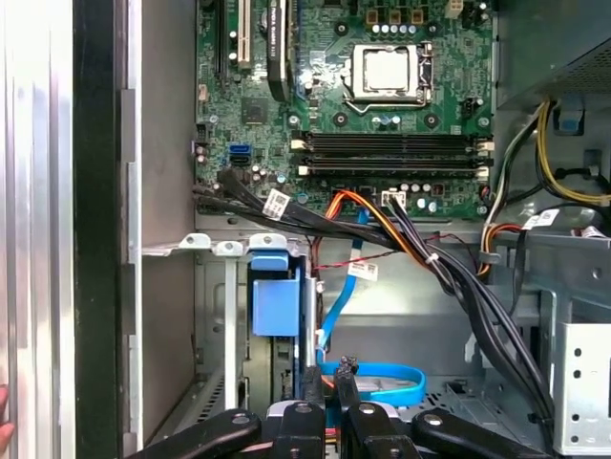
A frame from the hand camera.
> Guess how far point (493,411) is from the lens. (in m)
Approximately 0.291 m.
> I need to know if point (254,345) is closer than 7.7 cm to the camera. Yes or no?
No.
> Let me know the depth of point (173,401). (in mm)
Approximately 260 mm.
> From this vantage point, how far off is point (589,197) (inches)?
Approximately 10.6 in.
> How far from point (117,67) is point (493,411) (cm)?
Approximately 33.4 cm.
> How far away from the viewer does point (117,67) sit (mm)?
Approximately 160 mm.
